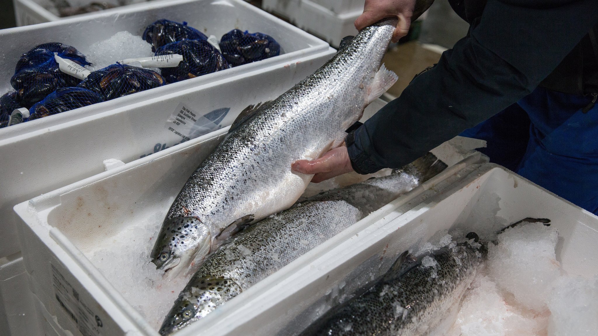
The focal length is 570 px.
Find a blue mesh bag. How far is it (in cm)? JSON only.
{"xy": [121, 80], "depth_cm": 115.8}
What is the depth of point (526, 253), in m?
0.995
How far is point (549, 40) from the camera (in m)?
0.810
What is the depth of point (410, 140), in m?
0.960
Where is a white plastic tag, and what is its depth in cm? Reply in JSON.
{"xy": [156, 61], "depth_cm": 128.3}
